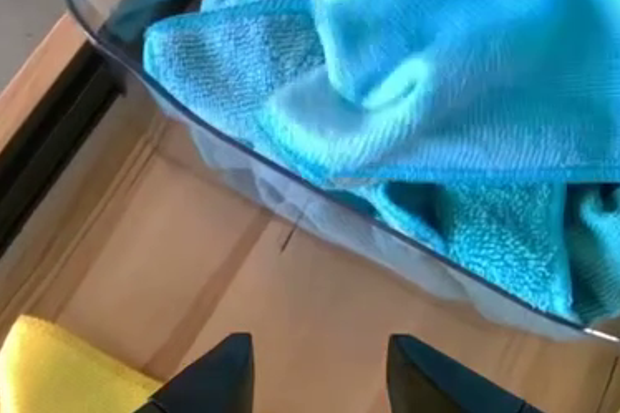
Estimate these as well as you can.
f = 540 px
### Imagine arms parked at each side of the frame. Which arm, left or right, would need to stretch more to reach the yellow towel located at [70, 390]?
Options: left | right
right

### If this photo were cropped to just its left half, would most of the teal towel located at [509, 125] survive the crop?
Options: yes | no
no

